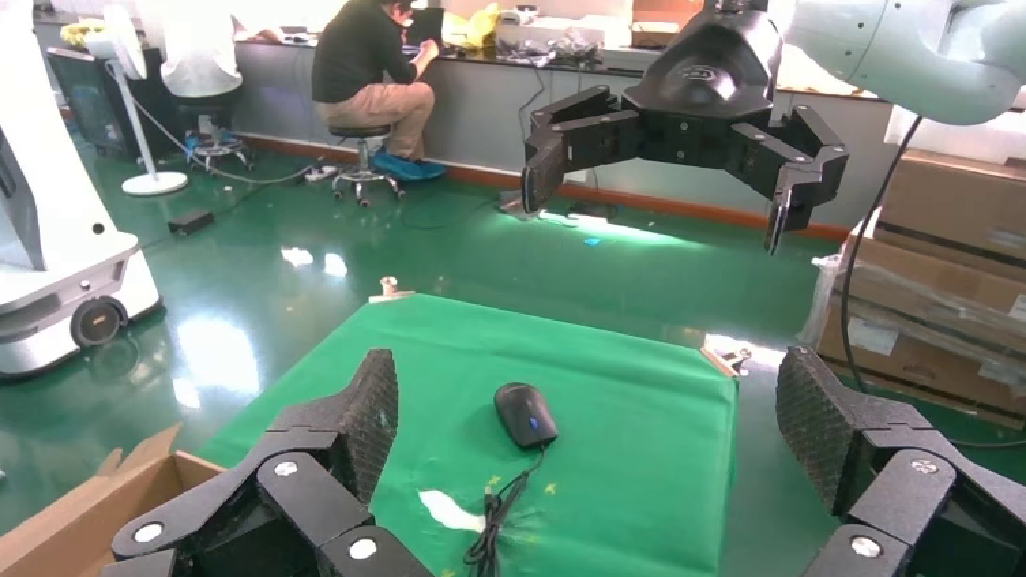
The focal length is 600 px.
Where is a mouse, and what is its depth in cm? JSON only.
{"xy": [525, 413], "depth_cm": 70.9}
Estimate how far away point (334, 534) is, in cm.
8.9
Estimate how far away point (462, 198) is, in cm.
286.4
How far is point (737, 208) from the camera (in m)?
2.70
